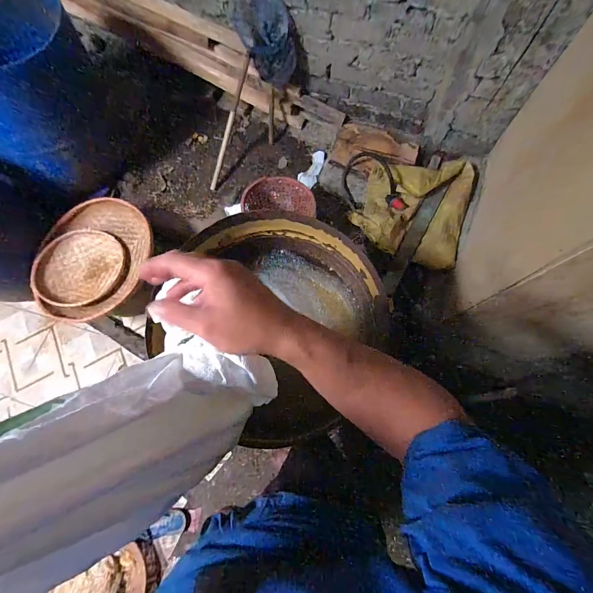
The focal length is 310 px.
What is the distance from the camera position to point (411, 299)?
136.7 centimetres

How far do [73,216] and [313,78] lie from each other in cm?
127.9

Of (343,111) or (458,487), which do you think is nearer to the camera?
(458,487)

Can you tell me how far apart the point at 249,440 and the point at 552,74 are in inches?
57.14

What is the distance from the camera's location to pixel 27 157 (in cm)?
125.1

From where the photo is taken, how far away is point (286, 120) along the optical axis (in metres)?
1.594

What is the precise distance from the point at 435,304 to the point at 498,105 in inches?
32.17

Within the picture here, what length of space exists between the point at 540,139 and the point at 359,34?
0.779 meters

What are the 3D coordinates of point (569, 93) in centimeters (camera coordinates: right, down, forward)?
(80.2, -59.6, 90.4)

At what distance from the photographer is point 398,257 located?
140.2 centimetres

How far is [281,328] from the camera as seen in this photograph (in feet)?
0.856

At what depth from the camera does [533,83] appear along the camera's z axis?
3.575ft

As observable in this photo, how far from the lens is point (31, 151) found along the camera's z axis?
4.108 feet

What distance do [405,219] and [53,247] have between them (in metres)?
1.603

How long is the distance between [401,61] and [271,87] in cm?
59.3

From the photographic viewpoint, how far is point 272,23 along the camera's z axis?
125.3 centimetres

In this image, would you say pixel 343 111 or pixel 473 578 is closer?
pixel 473 578

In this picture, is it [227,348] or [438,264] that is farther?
[438,264]

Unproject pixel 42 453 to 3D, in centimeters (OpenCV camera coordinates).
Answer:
(-17.1, 10.6, 20.7)

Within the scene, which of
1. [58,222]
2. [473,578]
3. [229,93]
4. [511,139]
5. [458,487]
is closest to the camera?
[473,578]

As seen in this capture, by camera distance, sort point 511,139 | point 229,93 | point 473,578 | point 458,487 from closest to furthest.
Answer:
point 473,578, point 458,487, point 511,139, point 229,93

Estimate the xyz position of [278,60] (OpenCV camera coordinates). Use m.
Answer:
(-0.079, -1.052, 1.371)

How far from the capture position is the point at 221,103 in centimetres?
163.7
